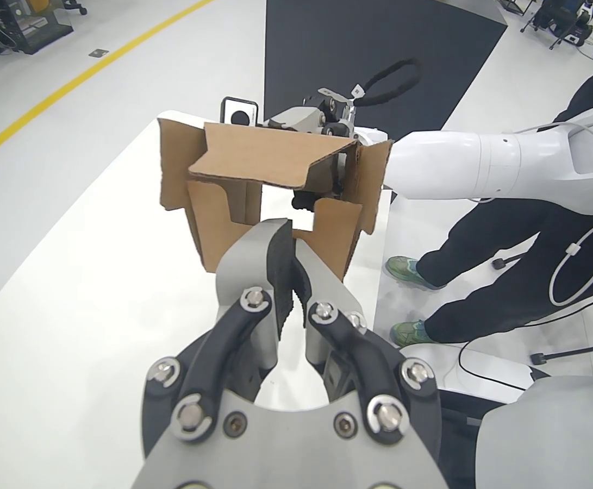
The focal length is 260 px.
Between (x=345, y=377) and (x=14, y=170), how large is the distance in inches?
78.31

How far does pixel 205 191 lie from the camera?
12.8 cm

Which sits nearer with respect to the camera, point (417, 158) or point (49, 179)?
point (417, 158)

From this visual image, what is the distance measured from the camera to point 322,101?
0.18 meters

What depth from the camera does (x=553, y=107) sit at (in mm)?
2455

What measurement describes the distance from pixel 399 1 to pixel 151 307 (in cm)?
102.6

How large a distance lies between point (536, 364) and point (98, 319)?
164.6cm

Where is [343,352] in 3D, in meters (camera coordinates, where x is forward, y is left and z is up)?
(0.077, -0.014, -0.032)

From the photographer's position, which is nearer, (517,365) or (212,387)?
(212,387)

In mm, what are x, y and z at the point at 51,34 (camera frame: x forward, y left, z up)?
(1946, 2077, 1783)

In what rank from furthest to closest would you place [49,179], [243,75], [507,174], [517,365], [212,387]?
1. [243,75]
2. [49,179]
3. [517,365]
4. [507,174]
5. [212,387]

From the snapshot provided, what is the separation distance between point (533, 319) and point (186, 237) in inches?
34.43

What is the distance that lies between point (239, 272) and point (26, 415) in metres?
0.46

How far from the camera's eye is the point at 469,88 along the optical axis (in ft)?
7.79

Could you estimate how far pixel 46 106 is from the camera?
154.7 centimetres

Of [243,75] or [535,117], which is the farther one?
[535,117]

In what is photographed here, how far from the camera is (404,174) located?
31.6 cm

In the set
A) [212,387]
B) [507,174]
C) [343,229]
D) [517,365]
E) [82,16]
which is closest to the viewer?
[212,387]

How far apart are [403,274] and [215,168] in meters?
1.25

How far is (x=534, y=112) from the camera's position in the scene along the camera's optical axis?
2.33m

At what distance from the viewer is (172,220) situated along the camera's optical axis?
0.49 m

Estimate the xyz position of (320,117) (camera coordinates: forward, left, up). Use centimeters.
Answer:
(17.7, -1.6, 8.7)

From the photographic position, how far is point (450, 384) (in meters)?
0.70
